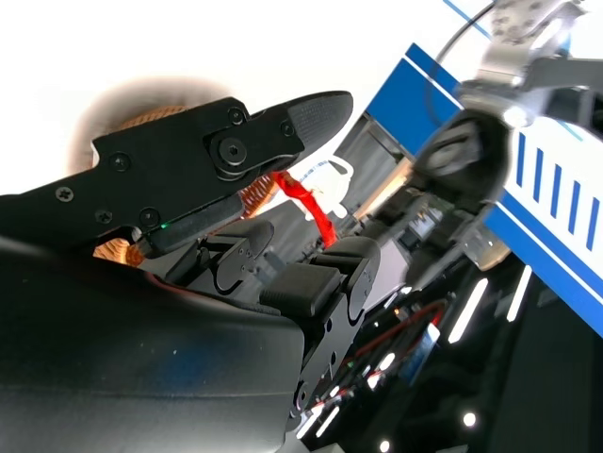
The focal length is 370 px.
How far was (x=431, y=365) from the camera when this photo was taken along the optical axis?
13.760 feet

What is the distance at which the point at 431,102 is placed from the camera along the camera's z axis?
1.233 m

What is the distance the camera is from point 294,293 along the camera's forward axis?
0.110 m

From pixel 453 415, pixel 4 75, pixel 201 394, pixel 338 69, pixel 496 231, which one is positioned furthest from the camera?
pixel 453 415

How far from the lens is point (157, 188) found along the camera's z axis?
0.072m

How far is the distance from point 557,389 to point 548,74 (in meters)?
3.463

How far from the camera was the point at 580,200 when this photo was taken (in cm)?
102.6

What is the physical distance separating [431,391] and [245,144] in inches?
172.62

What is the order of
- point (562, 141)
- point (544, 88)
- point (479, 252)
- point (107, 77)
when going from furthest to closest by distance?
point (479, 252)
point (562, 141)
point (544, 88)
point (107, 77)

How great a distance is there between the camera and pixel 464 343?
4.132 m

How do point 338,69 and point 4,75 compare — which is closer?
point 4,75

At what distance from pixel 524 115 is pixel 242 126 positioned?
335 millimetres

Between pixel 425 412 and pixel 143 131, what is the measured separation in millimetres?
4266

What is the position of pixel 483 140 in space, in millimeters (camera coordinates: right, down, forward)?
(168, -83, 346)

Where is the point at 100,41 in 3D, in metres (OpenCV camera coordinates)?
(-0.131, -0.120, 0.236)

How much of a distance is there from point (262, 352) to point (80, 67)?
0.248m

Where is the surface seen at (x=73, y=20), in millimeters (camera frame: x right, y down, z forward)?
(-134, -122, 214)

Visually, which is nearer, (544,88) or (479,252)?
(544,88)

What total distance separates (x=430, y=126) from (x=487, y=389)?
307.5 centimetres

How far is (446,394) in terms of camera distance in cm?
370.8

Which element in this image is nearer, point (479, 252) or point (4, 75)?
point (4, 75)

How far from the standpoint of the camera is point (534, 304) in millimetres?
3827

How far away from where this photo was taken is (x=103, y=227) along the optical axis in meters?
0.066
